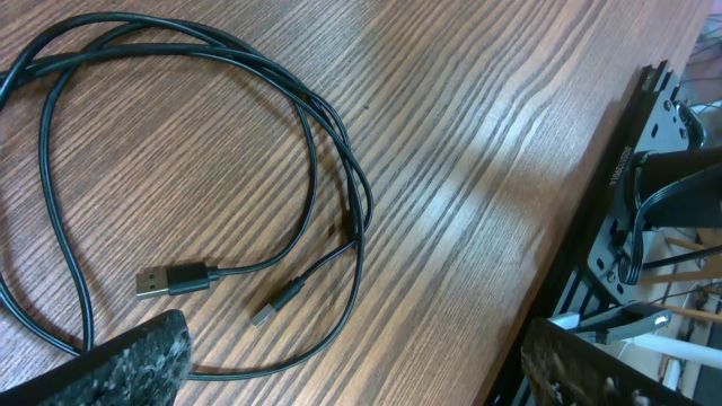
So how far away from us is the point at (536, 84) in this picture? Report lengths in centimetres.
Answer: ~29.5 centimetres.
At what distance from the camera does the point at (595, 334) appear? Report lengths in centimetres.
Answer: ~25.9 centimetres.
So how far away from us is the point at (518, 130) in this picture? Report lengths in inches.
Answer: ~11.2 inches.
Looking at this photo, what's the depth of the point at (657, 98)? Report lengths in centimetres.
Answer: ~33.1 centimetres.
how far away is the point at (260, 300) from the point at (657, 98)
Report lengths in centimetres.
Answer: ~38.2 centimetres.
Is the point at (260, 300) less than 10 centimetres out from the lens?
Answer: No.
